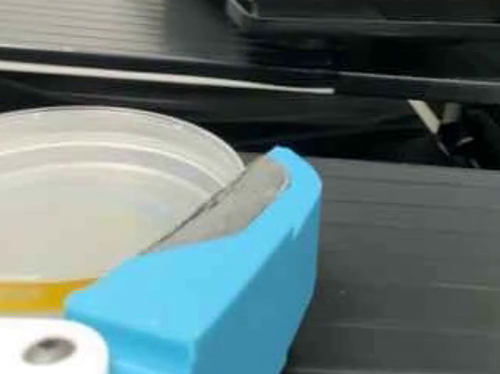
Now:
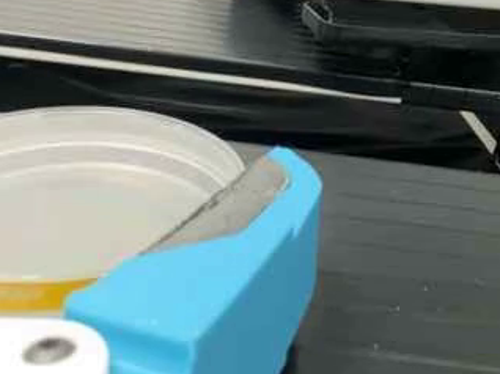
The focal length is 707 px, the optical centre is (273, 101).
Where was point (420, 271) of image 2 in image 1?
[341, 274]
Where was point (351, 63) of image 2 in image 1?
[280, 55]
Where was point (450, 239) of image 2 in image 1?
[373, 238]
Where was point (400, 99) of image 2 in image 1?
[332, 89]
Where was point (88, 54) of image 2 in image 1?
[3, 57]
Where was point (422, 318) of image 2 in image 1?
[340, 325]
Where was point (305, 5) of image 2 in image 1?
out of view
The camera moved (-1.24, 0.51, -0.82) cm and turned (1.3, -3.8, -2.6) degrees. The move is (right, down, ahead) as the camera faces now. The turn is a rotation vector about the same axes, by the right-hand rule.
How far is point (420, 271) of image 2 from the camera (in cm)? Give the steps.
Same point in image 1: (341, 274)
Lens distortion: small
With the camera's turn undone = (341, 274) rotated by (-1.3, 3.8, 2.6) degrees = (381, 297)
Parallax in x = 381 − 420 = -39 px
Pixels from centre = 381 − 273 = 108 px
Depth = (focal length × move right − pixels from centre × move ahead) / parallax = (707 × (-1.24) − 108 × (-0.82)) / (-39) = (-876.68 − (-88.56)) / (-39) = -788.12 / (-39) = 20.2 cm
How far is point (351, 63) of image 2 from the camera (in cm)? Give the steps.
Same point in image 1: (280, 55)
Lens distortion: small
With the camera's turn undone = (280, 55) rotated by (-1.3, 3.8, 2.6) degrees = (329, 72)
Parallax in x = 329 − 351 = -22 px
Pixels from centre = 329 − 273 = 56 px
Depth = (focal length × move right − pixels from centre × move ahead) / parallax = (707 × (-1.24) − 56 × (-0.82)) / (-22) = (-876.68 − (-45.92)) / (-22) = -830.76 / (-22) = 37.8 cm
